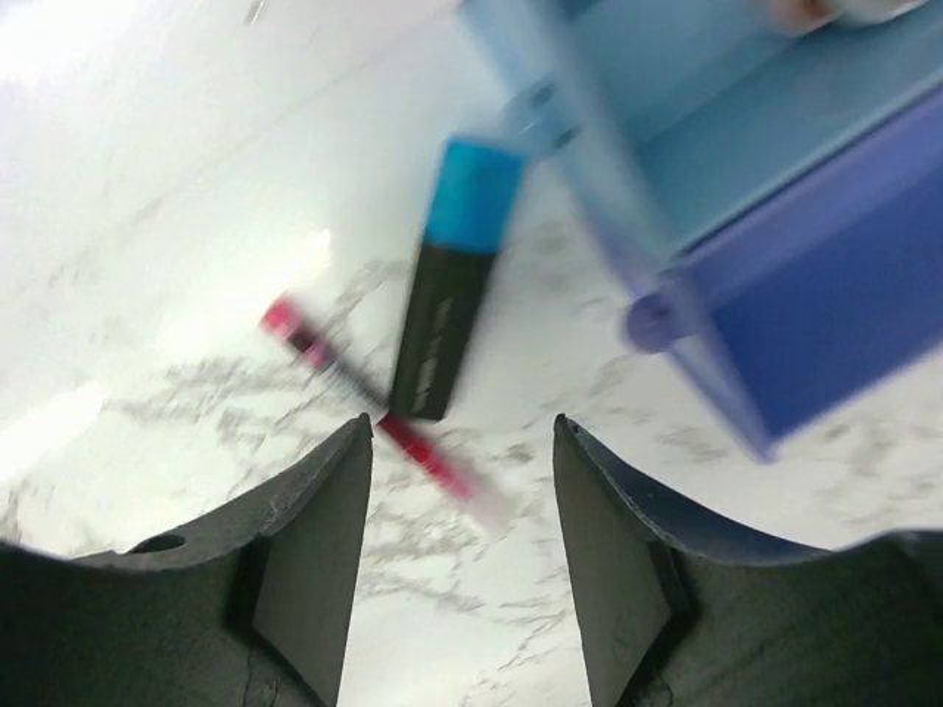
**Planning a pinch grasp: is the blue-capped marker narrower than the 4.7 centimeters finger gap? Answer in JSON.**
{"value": true}

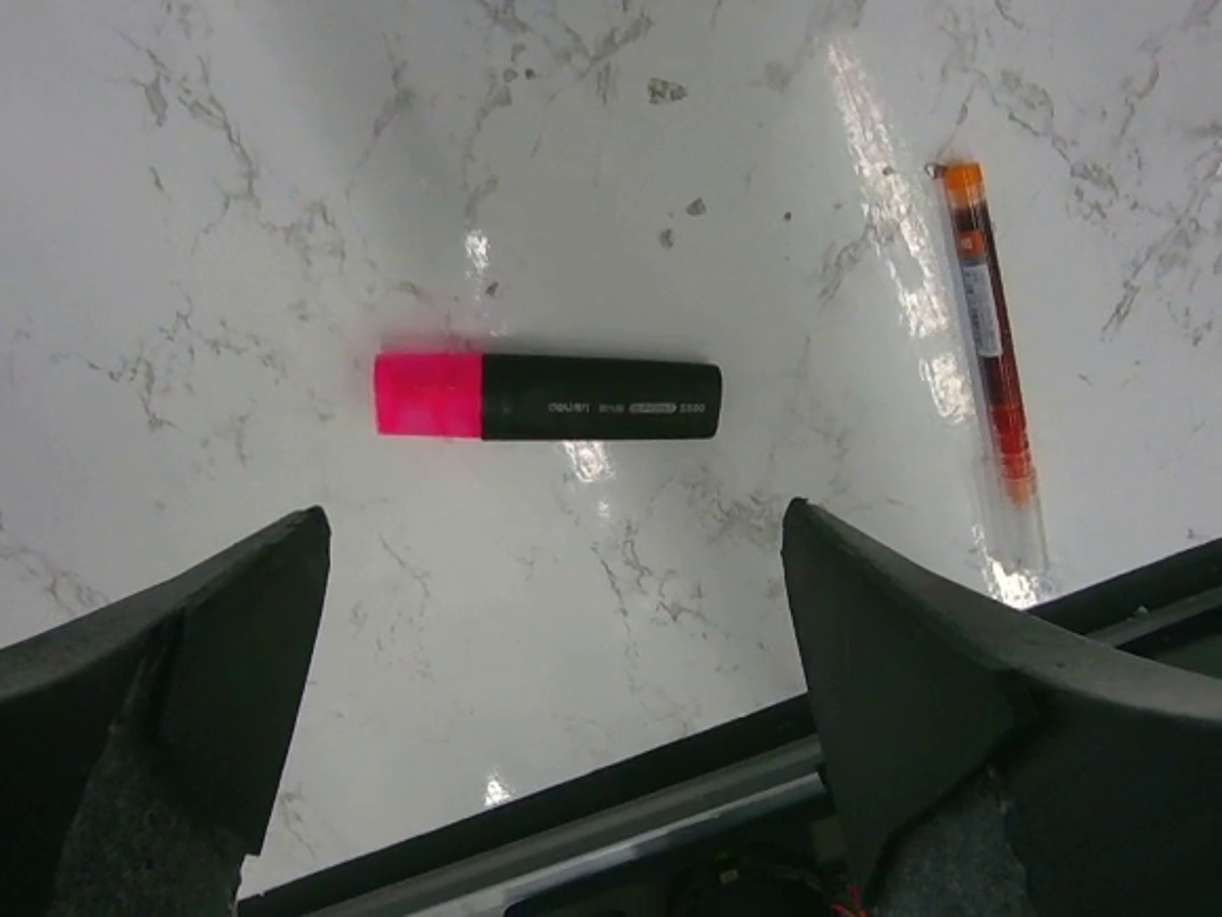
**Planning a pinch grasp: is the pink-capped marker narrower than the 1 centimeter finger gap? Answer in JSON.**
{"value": false}

